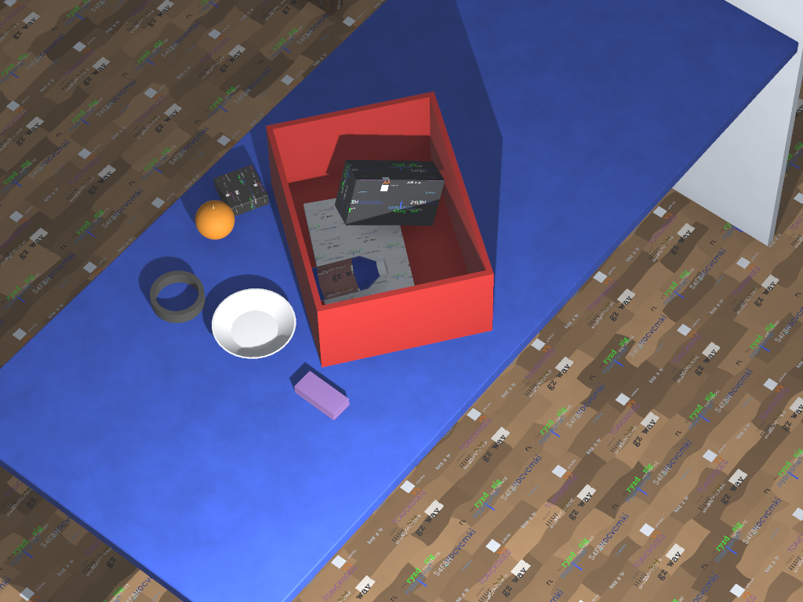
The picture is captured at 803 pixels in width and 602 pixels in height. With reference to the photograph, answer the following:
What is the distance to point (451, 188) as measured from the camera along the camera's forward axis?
4.399m

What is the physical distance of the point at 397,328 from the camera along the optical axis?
168.14 inches

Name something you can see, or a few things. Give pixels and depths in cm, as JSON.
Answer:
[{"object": "box", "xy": [389, 193], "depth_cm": 437.6}, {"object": "plate", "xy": [253, 323], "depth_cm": 436.1}]

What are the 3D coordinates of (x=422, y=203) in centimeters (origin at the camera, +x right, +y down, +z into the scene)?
(3.6, -17.0, 441.2)

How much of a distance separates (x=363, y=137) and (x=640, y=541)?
985 mm

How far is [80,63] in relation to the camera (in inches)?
217.61

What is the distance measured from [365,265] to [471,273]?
0.189m

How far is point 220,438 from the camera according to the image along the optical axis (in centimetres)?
423.8

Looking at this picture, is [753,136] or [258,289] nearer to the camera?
[258,289]

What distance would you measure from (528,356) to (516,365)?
0.033 metres

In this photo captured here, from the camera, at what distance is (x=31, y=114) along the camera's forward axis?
5.450 m

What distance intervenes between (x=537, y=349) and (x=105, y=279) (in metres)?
1.043

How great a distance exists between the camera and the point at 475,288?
13.878 feet

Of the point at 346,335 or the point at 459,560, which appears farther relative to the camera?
the point at 459,560

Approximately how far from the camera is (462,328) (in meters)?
4.320

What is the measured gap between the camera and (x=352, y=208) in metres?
4.369

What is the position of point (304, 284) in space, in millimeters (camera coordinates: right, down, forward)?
(-164, -27, 4300)

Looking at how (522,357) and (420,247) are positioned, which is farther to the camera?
(522,357)
